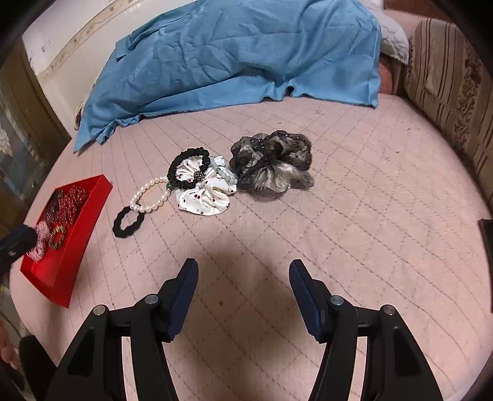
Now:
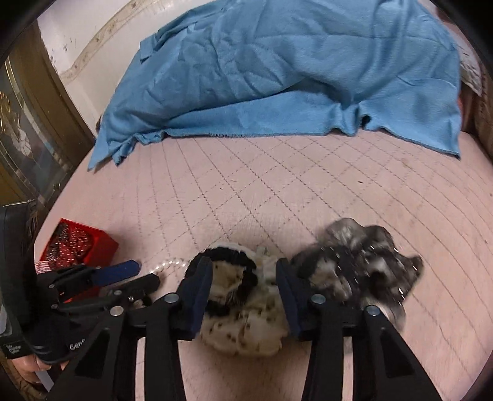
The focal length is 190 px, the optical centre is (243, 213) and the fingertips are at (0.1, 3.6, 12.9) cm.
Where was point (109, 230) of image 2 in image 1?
[106, 175]
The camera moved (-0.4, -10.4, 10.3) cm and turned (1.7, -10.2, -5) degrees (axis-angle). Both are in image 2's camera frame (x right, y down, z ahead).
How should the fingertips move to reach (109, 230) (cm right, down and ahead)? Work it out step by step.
Match in image 1: (106, 175)
Lens distortion: too large to triangulate
Depth ≈ 25.5 cm
Right of the camera ≈ -22.1 cm
Down from the camera ≈ 2.9 cm
From the fingertips = (right, down, depth) - fingertips = (-22.1, 2.9, 25.5) - (0.1, 3.6, 12.9) = (-22.2, -0.7, 12.6) cm
Is that point where the fingertips would close? no
